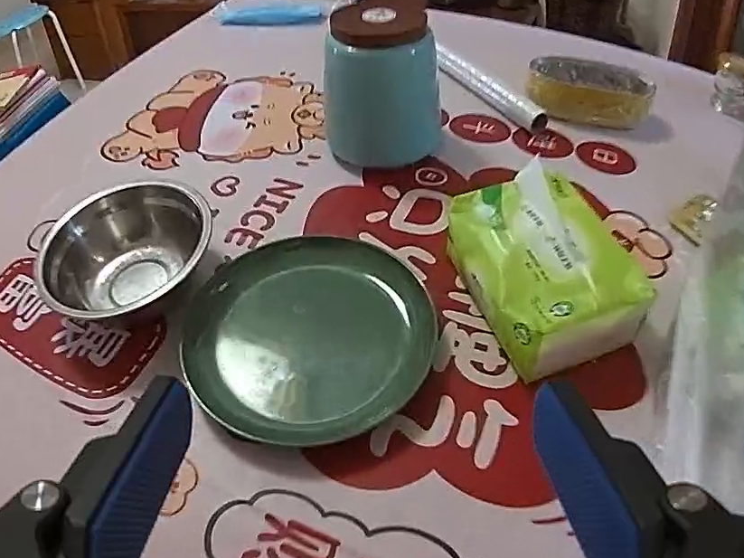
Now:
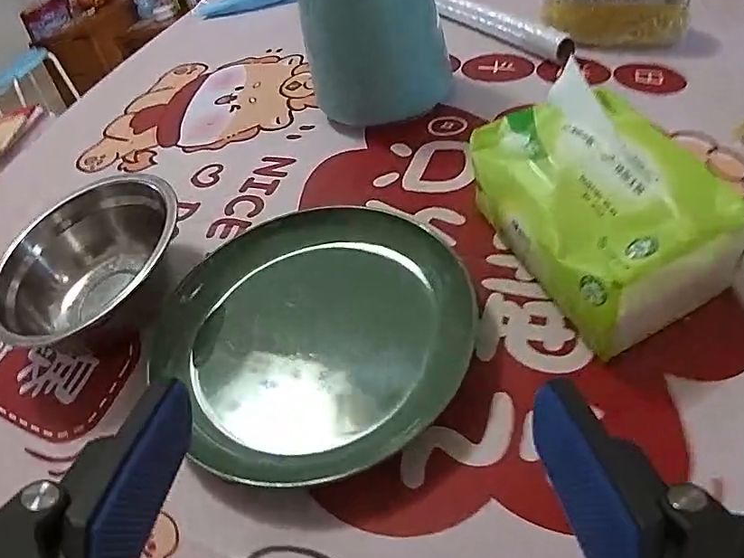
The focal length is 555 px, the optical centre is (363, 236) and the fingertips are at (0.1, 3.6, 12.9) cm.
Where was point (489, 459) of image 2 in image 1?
[434, 442]
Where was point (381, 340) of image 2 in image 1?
[365, 347]
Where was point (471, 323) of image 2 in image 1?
[432, 343]
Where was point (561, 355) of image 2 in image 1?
[495, 375]
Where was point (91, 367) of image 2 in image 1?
[123, 338]
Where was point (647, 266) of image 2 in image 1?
[564, 322]
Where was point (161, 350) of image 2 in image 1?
[189, 335]
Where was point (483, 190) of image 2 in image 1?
[453, 242]
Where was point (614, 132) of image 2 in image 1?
[559, 218]
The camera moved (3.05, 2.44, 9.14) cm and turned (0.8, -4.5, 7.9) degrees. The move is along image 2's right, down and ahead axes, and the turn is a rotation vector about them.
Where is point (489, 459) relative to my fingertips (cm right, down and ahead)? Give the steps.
Same point in image 1: (434, 442)
Lens distortion: too large to triangulate
Depth by eye ≈ 22.4 cm
Right of the camera ≈ 5.5 cm
Down from the camera ≈ 9.8 cm
From the fingertips = (right, down, depth) - fingertips = (5.5, 9.8, 22.4) - (0.1, 3.6, 12.9) = (5.4, 6.2, 9.5) cm
Would the fingertips close on that exact spot? no
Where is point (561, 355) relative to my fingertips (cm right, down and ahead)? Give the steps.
Same point in image 1: (495, 375)
Lens distortion: small
With the camera's turn undone = (495, 375) rotated by (-0.8, 4.5, -7.9) degrees = (562, 364)
Disparity in y = 364 - 355 = 9 px, too small to triangulate
Depth by eye ≈ 25.3 cm
Right of the camera ≈ 9.7 cm
Down from the camera ≈ 5.8 cm
From the fingertips = (right, down, depth) - fingertips = (9.7, 5.8, 25.3) - (0.1, 3.6, 12.9) = (9.6, 2.2, 12.4) cm
Would the fingertips close on that exact spot? no
